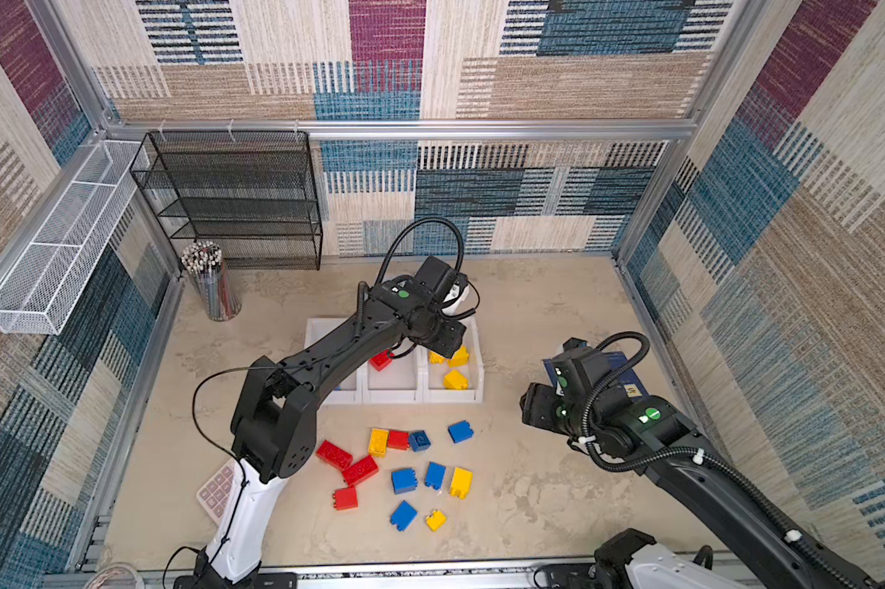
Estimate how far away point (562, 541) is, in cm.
80.4
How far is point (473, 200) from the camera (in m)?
1.142
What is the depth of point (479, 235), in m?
1.222
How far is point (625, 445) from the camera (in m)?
0.527
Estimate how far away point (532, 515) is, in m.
0.832
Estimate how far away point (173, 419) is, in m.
0.955
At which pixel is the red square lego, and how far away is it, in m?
(396, 439), 0.912 m
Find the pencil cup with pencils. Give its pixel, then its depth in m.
(205, 264), 0.977 m
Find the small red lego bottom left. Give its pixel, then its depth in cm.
(343, 498), 84.5 cm
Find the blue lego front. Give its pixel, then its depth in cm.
(403, 516), 82.4 cm
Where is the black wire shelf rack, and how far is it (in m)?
(248, 195), 1.112 m
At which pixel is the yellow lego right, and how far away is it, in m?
(461, 480), 0.843 m
